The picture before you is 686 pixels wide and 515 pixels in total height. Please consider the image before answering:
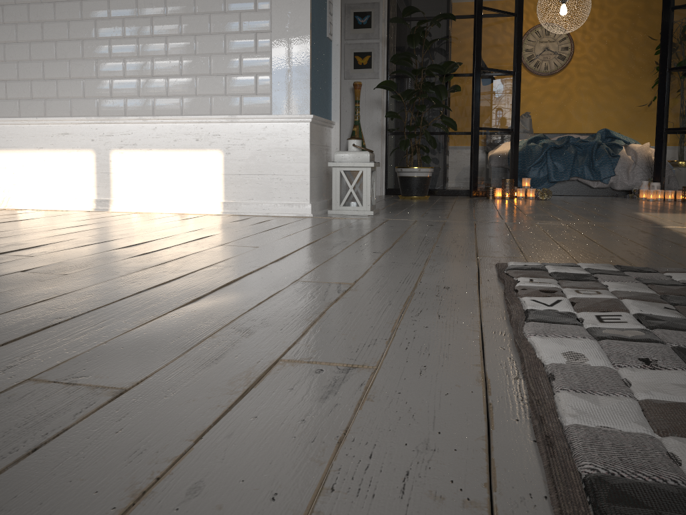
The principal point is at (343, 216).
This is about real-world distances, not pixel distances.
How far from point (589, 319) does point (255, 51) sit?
2.82m

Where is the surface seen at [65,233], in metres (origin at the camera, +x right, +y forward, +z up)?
(-1.20, 2.58, -0.07)

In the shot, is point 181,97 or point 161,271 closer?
point 161,271

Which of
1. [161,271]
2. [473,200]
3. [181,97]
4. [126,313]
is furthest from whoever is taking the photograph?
[473,200]

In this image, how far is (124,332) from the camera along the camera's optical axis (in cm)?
108

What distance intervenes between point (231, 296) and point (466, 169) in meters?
4.92

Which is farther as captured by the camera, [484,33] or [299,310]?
[484,33]

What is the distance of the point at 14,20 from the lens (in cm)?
380

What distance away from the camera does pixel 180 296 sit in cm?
138

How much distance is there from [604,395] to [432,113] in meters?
5.49

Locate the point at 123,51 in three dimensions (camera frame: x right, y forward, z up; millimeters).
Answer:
(-1352, 3653, 1020)

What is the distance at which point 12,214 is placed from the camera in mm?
3493

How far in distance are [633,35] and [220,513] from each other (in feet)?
29.3

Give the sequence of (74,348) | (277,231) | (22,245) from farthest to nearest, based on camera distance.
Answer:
(277,231) → (22,245) → (74,348)

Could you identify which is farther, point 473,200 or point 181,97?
point 473,200

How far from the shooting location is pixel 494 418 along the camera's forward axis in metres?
0.72

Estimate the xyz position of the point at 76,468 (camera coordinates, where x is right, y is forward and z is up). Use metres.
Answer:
(-0.27, 0.59, -0.25)

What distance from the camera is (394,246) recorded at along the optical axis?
226 cm

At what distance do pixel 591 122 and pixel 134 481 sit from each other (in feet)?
28.2

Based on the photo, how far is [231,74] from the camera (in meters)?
3.53

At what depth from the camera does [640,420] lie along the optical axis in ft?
2.21

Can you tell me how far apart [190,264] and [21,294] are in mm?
509

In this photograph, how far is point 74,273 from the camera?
5.37 ft
